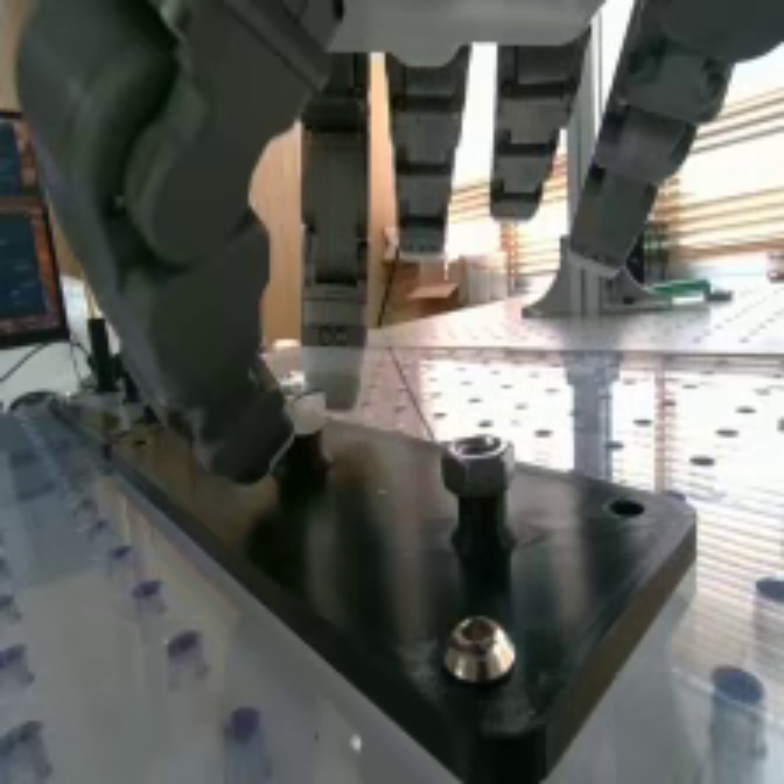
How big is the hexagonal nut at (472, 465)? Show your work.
Real span ≈ 1.3 cm
Opposite edges: (442, 465), (512, 465)
Span in pixels = 512 − 442 = 70 px
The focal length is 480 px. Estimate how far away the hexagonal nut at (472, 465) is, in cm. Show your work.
Distance from the camera = focal length × real span / span in pixels = 480 × 1.3 / 70 = 8.9 cm
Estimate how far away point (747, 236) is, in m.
2.082
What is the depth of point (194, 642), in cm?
8.8
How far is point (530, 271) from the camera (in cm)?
299.8
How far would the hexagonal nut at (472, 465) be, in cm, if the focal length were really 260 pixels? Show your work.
Distance from the camera = focal length × real span / span in pixels = 260 × 1.3 / 70 = 4.8 cm
